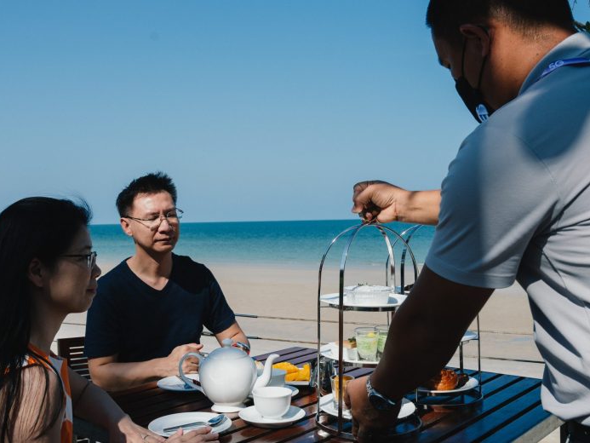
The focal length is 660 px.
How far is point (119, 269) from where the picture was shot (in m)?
3.22

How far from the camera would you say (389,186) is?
81.4 inches

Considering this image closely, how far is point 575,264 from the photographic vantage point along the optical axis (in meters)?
1.08

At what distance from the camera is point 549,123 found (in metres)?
1.05

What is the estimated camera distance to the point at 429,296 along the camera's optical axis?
119 cm

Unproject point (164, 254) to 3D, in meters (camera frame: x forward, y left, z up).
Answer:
(3.28, 0.65, -0.16)

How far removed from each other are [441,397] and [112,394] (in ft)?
3.90

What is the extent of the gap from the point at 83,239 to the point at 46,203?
132 mm

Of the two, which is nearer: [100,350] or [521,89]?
[521,89]

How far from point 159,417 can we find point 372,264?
85.2 feet

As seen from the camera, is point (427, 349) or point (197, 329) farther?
point (197, 329)

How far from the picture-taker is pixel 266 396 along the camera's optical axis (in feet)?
6.63

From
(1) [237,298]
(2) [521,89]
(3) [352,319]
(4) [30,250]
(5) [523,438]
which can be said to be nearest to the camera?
(2) [521,89]

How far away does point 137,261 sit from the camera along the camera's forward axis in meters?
3.28

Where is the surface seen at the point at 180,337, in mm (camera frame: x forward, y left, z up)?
(3298, 573, -583)

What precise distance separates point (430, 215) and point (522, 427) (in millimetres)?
709

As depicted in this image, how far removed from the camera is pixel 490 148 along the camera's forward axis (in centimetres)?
108

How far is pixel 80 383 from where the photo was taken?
202 centimetres

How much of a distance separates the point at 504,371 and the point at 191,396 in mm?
4989

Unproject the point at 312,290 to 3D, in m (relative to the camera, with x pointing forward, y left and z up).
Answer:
(17.84, -0.48, -1.87)

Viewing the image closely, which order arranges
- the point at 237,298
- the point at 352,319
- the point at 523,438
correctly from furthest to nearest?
the point at 237,298 → the point at 352,319 → the point at 523,438

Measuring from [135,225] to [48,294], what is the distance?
1.72 metres

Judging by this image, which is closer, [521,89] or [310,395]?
[521,89]
